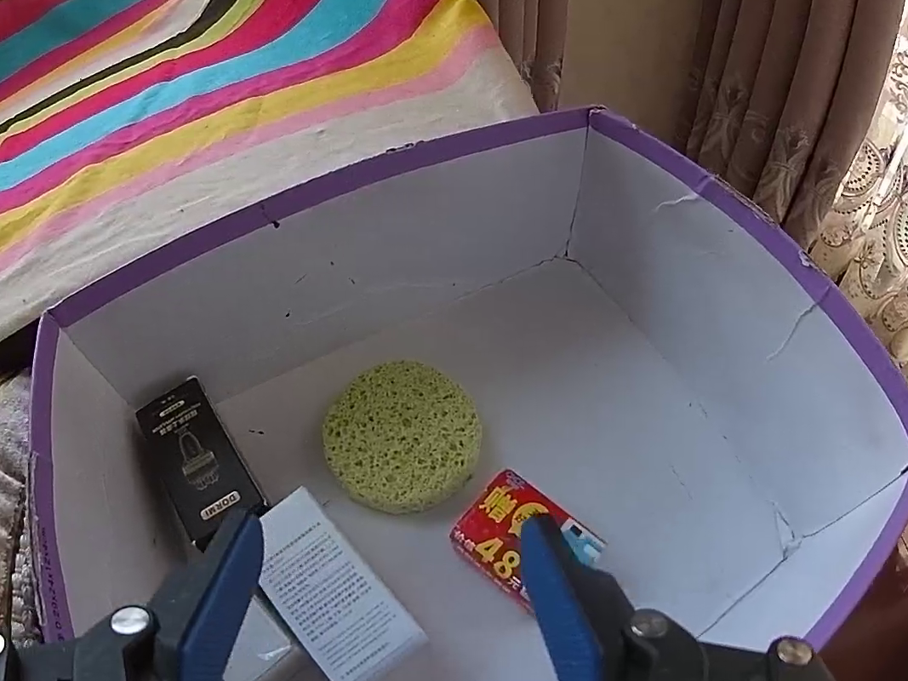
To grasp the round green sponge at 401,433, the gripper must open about 3 in.
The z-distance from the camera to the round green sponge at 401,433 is 10 in.
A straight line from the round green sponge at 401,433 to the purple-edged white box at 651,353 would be 6 in long.
